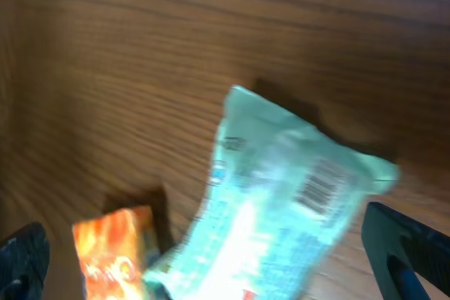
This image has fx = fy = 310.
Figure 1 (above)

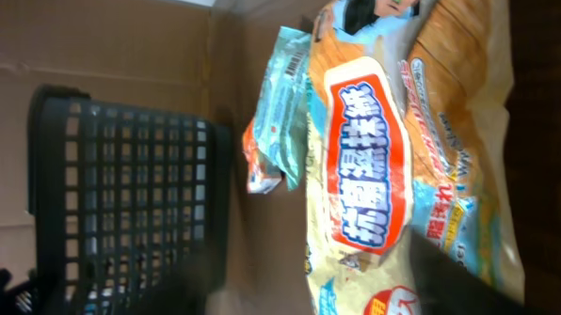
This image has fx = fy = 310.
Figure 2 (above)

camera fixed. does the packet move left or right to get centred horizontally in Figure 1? right
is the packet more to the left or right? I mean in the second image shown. right
